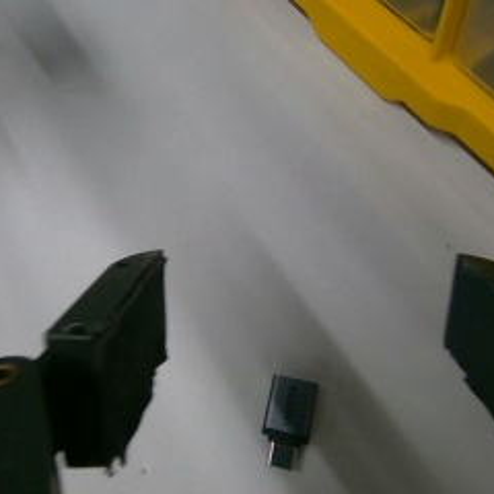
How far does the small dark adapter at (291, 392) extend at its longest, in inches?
Roughly 1.0 in at its longest.
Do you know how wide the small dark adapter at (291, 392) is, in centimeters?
That'd be about 1.4 cm.
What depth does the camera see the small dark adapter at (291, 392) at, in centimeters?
That's 13.9 cm.
